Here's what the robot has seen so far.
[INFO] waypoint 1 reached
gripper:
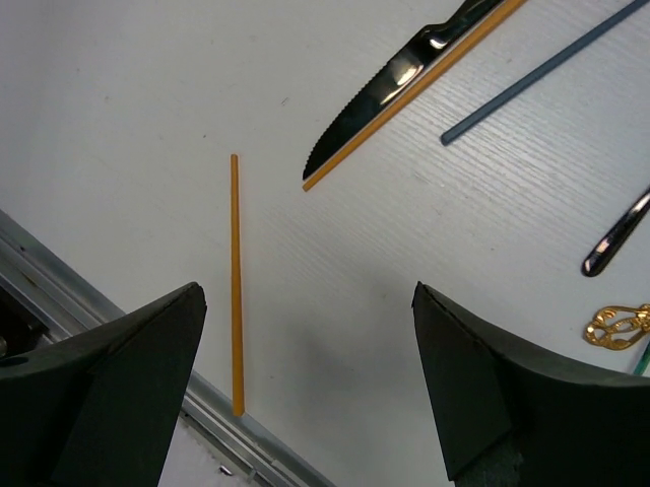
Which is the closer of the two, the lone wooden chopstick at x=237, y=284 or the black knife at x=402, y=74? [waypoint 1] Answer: The black knife
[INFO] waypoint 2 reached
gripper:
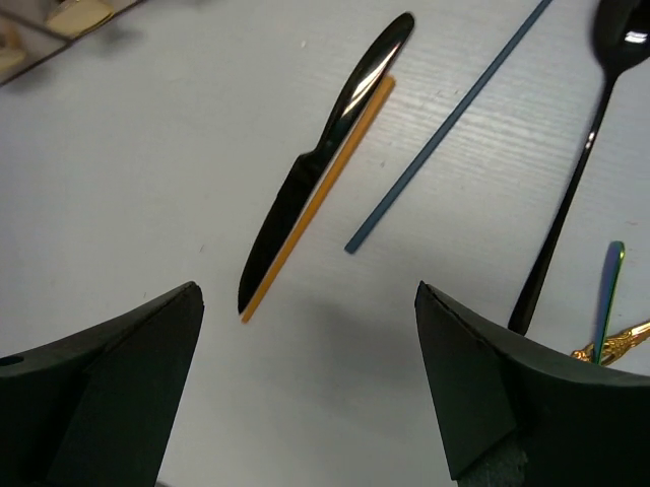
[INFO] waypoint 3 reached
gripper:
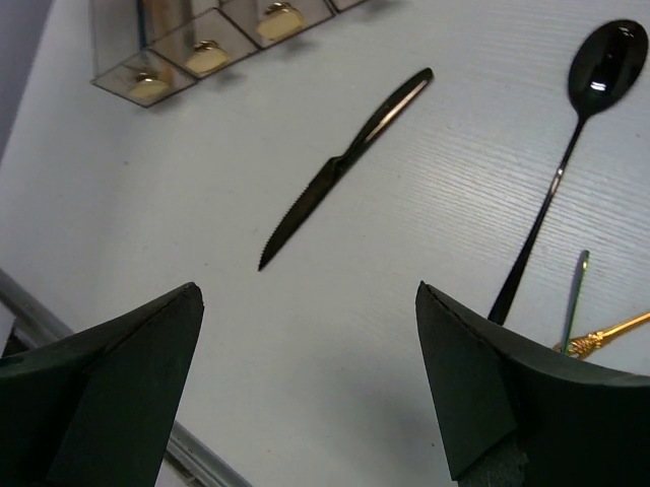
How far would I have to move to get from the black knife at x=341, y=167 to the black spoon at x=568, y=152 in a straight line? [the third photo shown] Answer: 16.5 cm
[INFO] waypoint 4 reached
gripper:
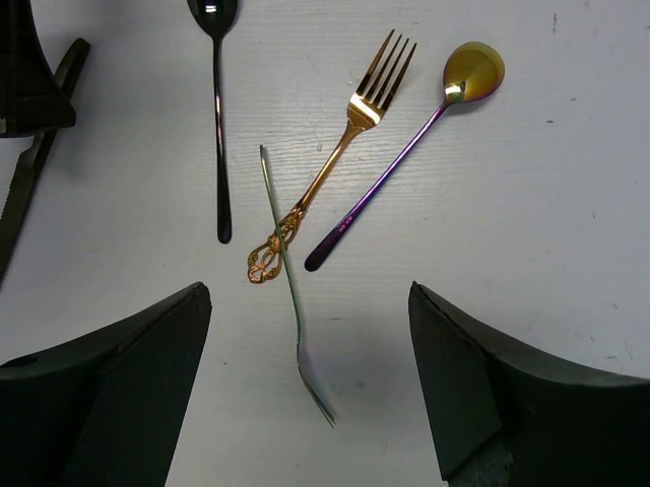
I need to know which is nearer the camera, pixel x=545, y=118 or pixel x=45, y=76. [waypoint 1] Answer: Pixel x=545, y=118
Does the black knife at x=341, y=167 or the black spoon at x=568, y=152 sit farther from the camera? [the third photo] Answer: The black knife
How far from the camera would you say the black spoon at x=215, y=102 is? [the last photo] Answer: 30.0 cm
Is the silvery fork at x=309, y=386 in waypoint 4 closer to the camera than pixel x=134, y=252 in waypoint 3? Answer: Yes
